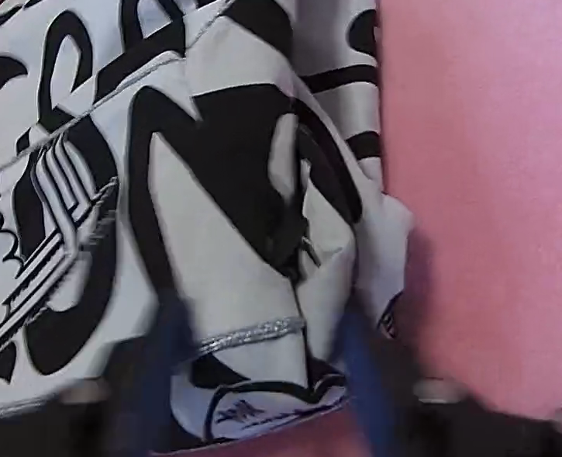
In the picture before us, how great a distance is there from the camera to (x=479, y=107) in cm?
15.9

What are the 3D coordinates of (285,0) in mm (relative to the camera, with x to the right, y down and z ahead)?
(2, -77, 147)

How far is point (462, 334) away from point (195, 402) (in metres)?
0.082

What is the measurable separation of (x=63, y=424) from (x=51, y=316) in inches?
3.19

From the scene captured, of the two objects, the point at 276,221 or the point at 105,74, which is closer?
the point at 276,221

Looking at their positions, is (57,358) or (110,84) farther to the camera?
(110,84)

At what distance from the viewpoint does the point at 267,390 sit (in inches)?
4.44

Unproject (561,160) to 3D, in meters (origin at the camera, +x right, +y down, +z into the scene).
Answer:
(0.095, -0.021, 0.140)

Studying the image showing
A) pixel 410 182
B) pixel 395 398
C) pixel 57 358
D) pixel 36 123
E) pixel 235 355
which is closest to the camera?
pixel 395 398

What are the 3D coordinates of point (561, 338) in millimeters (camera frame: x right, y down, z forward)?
(85, 36, 124)

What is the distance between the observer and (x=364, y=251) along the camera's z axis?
133 mm

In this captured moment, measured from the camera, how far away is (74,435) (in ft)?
0.224

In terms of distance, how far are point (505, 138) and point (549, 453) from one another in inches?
4.49

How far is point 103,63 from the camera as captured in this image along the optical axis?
188 millimetres

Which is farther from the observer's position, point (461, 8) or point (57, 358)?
point (461, 8)

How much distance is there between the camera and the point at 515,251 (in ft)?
0.457

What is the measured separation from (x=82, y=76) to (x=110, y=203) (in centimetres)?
8.3

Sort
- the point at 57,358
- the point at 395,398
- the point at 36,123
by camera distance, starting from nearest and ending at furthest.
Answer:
1. the point at 395,398
2. the point at 57,358
3. the point at 36,123

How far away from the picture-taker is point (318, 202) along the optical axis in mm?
125

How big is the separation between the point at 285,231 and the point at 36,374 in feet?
0.311

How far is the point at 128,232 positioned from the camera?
135 mm

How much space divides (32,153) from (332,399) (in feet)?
0.477

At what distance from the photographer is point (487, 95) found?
0.159 m
